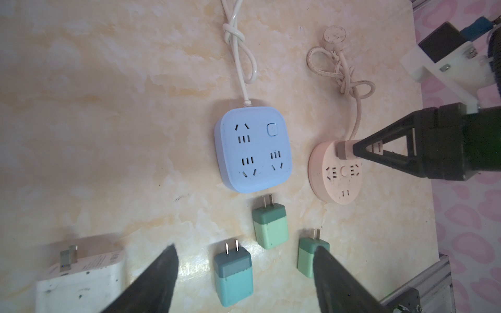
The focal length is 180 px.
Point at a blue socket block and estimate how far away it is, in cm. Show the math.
Position in the image: (254, 151)
Opposite edges: (244, 107), (261, 190)
Size in pixels = √((261 − 244)² + (190 − 107)²) = 85 px
Physical size ≈ 9.9 cm
Distance = focal length × physical size / size in pixels = 180 × 9.9 / 85 = 21.0 cm
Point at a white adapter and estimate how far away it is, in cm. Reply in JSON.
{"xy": [81, 270], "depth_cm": 14.0}
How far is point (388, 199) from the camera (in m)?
0.392
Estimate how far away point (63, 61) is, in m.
0.168
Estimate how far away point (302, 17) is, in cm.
31.6
